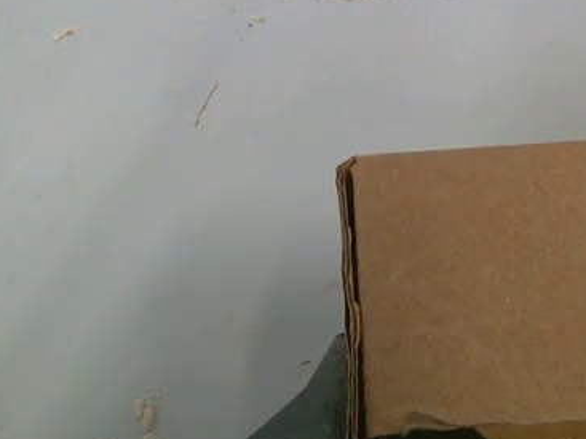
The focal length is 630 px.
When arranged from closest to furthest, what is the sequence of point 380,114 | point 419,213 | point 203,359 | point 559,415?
1. point 559,415
2. point 419,213
3. point 203,359
4. point 380,114

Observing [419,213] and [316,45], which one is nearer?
[419,213]

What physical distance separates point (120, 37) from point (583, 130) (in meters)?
0.195

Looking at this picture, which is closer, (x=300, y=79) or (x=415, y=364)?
(x=415, y=364)

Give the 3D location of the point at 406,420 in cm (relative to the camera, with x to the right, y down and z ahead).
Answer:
(1.5, 2.7, 8.3)

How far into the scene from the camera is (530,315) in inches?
3.45

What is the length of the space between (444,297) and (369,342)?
1.3 cm

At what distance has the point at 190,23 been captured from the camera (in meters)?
0.279

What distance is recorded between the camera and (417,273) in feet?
0.313

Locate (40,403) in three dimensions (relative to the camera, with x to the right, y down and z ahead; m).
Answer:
(-0.070, 0.052, 0.185)

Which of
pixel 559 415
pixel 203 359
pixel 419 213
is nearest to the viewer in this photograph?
pixel 559 415

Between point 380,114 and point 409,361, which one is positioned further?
point 380,114

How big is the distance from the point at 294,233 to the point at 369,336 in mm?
118

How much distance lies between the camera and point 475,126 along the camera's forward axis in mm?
223

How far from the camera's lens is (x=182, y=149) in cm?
23.6

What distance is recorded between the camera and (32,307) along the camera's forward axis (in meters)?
0.205

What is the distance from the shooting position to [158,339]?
19.2 cm

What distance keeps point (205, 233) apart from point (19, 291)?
0.196 feet

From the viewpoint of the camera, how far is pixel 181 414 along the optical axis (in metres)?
0.177

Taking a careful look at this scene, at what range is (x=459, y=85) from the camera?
237 mm

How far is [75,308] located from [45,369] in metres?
0.020

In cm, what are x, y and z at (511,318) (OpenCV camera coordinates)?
(3.2, 1.5, 8.8)
